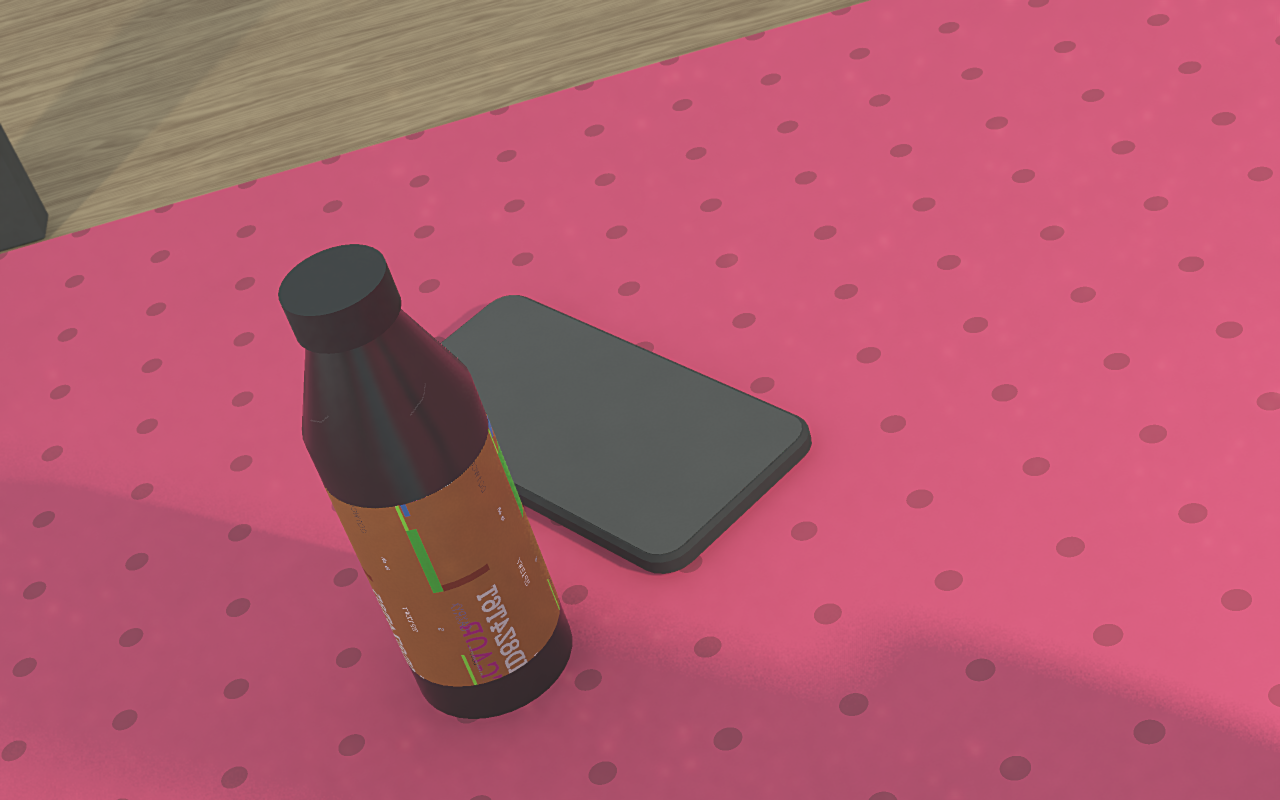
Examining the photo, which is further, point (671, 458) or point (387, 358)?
point (671, 458)

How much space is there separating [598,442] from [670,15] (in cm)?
161.6

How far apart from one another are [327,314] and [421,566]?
85 mm

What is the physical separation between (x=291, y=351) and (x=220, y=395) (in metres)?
0.031

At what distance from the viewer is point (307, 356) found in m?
0.578

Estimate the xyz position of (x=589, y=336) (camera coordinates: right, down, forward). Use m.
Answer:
(-0.018, -0.022, 0.758)

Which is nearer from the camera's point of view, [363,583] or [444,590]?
[444,590]

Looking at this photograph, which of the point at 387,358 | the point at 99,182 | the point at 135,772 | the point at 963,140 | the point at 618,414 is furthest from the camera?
the point at 99,182

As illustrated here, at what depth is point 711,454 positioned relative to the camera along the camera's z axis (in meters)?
0.695

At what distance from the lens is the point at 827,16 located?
89.6 cm

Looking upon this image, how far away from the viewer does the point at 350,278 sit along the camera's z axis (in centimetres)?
56.6

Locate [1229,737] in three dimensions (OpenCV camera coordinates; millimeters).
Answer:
(157, 90, 571)

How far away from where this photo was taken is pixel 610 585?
673mm

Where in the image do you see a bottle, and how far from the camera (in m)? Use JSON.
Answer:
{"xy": [422, 490], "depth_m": 0.585}

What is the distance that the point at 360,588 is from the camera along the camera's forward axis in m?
0.701

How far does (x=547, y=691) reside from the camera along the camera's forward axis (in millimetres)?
645

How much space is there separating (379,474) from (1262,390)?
278 millimetres

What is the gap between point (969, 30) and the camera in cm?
86.1
